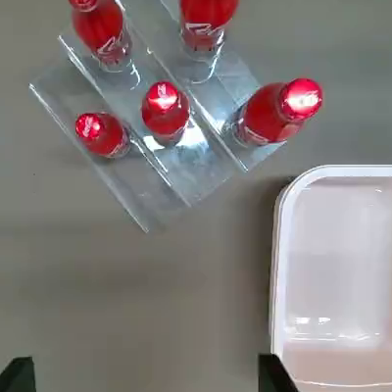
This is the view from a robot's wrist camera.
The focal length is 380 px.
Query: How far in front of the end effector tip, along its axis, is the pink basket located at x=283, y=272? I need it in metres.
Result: Something like 0.324 m.
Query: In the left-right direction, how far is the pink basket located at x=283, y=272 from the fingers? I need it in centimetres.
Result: 15.1 cm to the right.
